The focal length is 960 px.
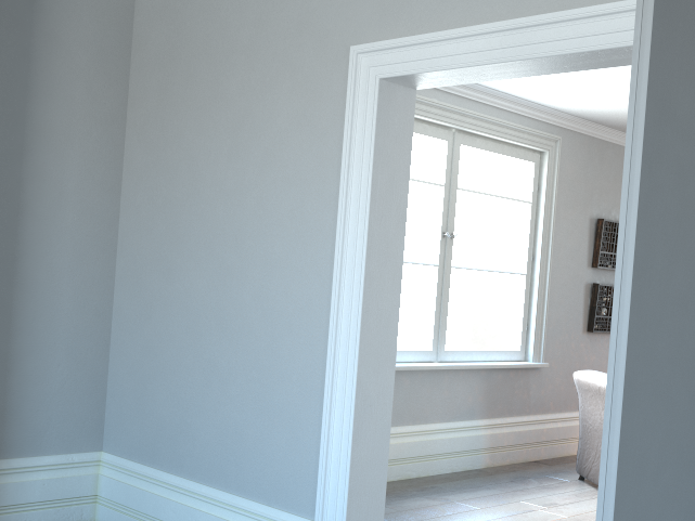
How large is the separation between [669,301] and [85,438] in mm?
3231

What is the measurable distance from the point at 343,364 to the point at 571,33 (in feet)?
4.70

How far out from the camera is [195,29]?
4.44 m

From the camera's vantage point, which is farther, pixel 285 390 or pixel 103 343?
pixel 103 343

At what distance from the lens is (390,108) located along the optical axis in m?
3.71

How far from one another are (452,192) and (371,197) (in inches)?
129

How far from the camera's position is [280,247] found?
13.0 feet

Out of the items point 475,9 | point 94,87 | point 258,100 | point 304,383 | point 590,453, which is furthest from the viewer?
point 590,453

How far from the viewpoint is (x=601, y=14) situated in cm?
303

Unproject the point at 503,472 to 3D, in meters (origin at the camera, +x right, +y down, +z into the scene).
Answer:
(1.13, 1.54, 7.05)

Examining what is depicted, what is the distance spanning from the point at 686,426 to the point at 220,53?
273 cm

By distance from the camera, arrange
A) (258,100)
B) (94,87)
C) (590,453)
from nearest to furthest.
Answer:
(258,100) < (94,87) < (590,453)

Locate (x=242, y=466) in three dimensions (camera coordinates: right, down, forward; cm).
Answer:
(-45, 87, 403)

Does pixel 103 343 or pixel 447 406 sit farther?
pixel 447 406

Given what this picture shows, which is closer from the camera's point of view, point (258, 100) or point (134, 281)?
point (258, 100)

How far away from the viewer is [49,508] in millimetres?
4484

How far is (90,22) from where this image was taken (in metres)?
4.60

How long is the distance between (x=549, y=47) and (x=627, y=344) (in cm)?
133

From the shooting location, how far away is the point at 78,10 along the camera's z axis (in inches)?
179

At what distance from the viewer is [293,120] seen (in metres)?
3.96

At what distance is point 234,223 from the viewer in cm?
417

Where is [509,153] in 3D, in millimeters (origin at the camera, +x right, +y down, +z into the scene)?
(1204, -803, 7375)

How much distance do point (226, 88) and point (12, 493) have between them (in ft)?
6.91
